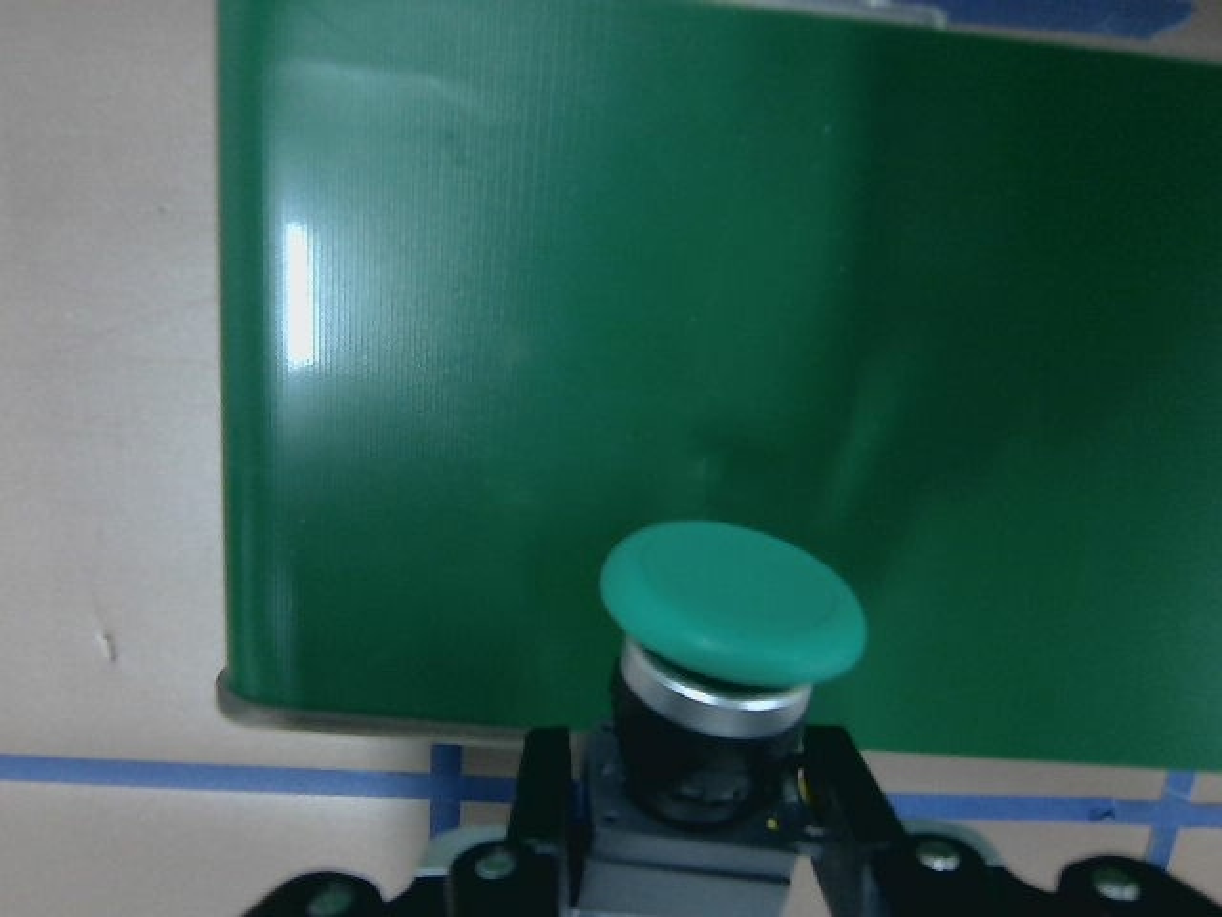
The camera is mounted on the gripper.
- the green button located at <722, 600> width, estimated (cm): 4
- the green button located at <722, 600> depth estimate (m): 0.13
